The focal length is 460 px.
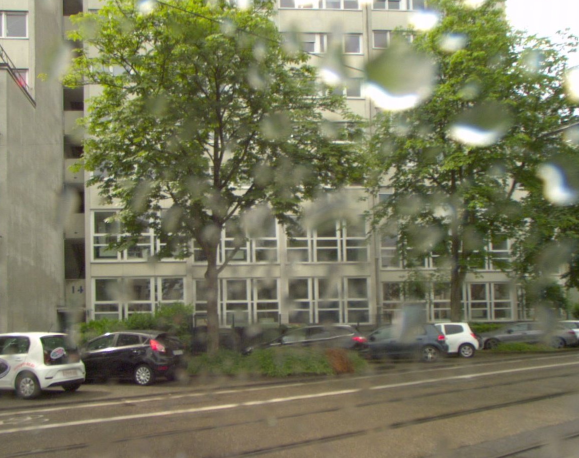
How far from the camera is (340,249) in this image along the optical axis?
28.3m

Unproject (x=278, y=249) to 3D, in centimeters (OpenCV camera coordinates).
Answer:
(-86, 126, 2755)

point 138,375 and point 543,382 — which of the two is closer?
point 138,375

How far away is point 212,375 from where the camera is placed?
13264 millimetres

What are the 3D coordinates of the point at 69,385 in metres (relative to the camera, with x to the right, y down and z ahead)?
(-4.98, 3.45, 9.21)

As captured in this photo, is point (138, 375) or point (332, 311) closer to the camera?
point (138, 375)

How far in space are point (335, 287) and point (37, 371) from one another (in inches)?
943

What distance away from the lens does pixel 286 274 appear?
27.3 metres

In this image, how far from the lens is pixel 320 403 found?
901 cm

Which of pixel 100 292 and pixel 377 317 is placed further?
pixel 377 317

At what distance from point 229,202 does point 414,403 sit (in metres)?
8.55

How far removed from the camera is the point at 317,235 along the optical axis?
28220 mm

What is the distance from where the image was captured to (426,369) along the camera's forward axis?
1569cm

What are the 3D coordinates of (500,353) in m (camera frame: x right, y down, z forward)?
(9.07, 5.57, 20.96)

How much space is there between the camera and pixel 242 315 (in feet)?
86.6

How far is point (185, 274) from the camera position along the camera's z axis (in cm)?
2437

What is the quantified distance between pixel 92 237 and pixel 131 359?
1487cm

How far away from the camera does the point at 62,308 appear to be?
22949mm

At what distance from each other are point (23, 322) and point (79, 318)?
6374mm

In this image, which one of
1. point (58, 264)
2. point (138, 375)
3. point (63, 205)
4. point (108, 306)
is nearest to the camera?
point (138, 375)

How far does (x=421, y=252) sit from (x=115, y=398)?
69.1ft

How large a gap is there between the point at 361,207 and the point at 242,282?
8.52 m

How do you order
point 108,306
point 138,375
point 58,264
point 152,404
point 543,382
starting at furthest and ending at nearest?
point 108,306, point 58,264, point 543,382, point 138,375, point 152,404
